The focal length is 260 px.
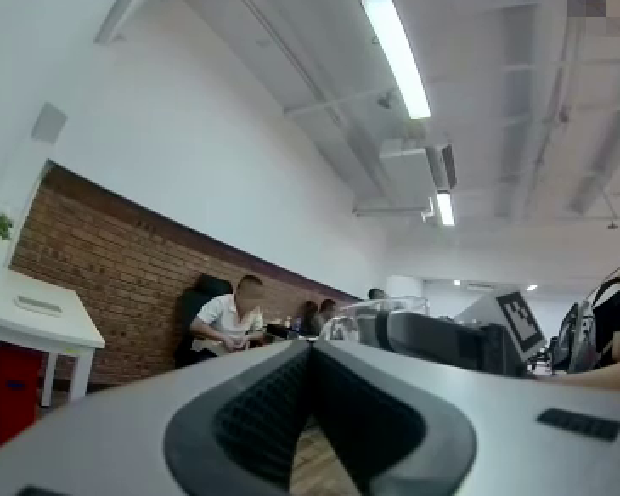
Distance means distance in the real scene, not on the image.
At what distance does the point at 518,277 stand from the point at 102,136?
19.177 ft

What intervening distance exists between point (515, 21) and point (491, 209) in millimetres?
3594

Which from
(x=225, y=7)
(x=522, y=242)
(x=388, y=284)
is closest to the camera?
(x=225, y=7)

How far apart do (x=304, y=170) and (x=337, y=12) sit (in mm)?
1744

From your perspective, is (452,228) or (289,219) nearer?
(289,219)

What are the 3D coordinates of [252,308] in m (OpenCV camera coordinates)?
(-0.410, 0.434, 1.799)

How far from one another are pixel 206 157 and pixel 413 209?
2988mm

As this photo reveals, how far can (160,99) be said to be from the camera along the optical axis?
4.903 feet

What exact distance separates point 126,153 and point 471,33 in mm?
2794

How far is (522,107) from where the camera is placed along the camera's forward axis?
205.1cm

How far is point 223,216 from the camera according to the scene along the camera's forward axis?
2.096 meters

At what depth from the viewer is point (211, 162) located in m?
1.939

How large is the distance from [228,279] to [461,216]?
177.63 inches

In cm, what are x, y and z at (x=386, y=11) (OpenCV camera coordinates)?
(47.6, -144.1, 115.5)

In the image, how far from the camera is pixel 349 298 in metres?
4.389

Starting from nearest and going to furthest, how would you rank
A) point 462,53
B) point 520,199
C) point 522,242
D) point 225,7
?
1. point 225,7
2. point 462,53
3. point 520,199
4. point 522,242

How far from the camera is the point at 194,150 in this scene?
1.794m

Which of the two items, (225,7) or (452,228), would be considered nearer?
(225,7)

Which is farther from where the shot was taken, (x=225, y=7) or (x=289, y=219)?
(x=289, y=219)

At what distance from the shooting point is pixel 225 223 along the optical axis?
83.11 inches

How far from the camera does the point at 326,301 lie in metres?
3.397

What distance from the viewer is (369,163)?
3.432 meters

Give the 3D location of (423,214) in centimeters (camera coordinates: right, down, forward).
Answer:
(166.5, -46.5, 354.1)
